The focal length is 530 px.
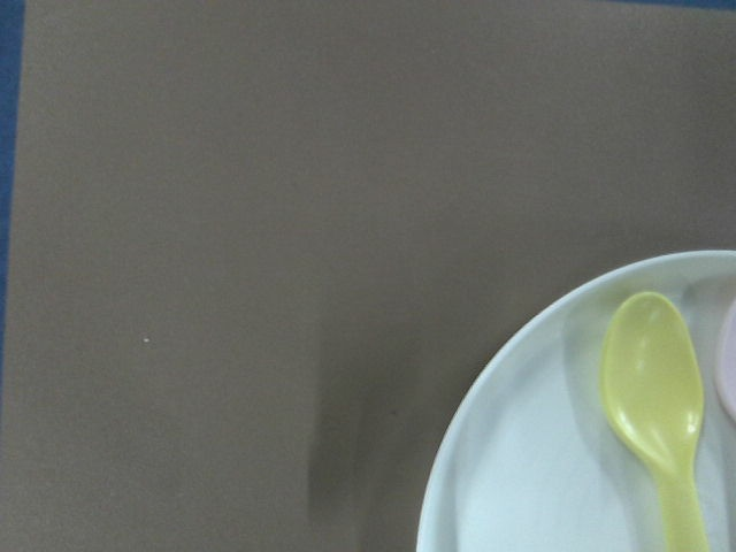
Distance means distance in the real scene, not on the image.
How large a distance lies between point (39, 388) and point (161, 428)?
0.039m

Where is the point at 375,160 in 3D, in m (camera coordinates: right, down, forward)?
(0.002, -0.039, 0.177)

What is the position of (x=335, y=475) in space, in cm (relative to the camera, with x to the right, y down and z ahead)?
(-1.1, 6.3, 17.1)

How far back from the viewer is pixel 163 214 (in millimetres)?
170

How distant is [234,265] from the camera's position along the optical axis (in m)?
0.171

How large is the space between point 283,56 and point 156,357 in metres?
0.105

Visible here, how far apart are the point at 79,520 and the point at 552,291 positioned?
0.548ft

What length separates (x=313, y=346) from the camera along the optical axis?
6.78 inches

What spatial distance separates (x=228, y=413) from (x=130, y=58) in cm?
11.8

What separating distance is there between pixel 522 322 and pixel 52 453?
155 mm

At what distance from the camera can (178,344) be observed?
0.554 feet

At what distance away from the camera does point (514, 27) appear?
7.18 inches

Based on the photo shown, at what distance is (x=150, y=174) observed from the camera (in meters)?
0.171

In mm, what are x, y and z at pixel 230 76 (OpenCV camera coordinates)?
(-45, -66, 174)

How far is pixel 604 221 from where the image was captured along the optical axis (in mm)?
182

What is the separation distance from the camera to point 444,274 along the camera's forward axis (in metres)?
0.177

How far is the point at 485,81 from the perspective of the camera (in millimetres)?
181

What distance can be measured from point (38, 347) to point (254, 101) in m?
0.103
